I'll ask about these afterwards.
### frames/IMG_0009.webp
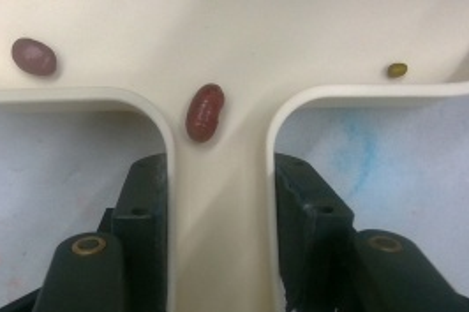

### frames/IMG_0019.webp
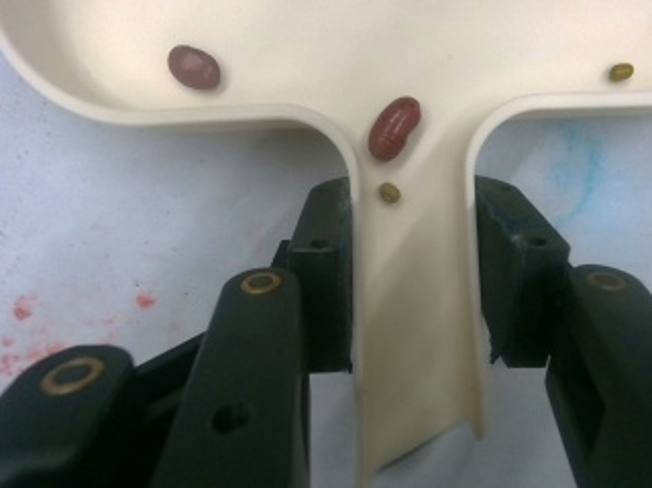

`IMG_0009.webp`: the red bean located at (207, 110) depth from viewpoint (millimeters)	96
